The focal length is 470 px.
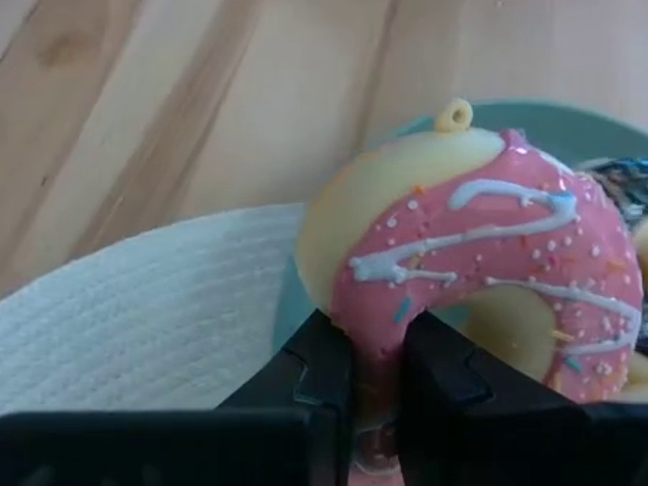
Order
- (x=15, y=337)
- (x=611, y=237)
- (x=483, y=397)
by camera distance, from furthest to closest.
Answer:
1. (x=15, y=337)
2. (x=611, y=237)
3. (x=483, y=397)

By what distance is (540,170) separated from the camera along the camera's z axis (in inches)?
3.32

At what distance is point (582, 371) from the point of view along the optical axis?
0.09m

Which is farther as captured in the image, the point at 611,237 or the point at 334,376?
the point at 611,237

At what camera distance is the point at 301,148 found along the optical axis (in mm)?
178

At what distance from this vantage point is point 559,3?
227 millimetres

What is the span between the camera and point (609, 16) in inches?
9.01

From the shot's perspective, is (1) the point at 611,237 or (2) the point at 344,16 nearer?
(1) the point at 611,237

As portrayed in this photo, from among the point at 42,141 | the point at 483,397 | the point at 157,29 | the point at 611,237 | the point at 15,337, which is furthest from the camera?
the point at 157,29

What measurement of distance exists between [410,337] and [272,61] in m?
0.15

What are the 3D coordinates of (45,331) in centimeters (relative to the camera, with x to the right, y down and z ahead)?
(-8.5, 2.7, 14.3)

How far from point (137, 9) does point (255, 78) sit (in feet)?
0.20

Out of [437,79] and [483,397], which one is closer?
[483,397]

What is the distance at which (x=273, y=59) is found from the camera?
0.19 m

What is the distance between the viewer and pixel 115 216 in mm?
160

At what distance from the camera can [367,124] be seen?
18.7cm

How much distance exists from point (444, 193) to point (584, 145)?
0.412ft

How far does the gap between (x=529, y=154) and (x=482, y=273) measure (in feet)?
0.08

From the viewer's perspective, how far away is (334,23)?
0.20 m

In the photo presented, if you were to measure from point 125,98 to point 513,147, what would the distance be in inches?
5.83

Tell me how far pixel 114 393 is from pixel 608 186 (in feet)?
0.54

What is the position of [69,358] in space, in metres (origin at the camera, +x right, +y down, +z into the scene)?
(-0.076, 0.035, 0.141)

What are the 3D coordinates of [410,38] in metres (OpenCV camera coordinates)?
(0.039, -0.091, 0.207)
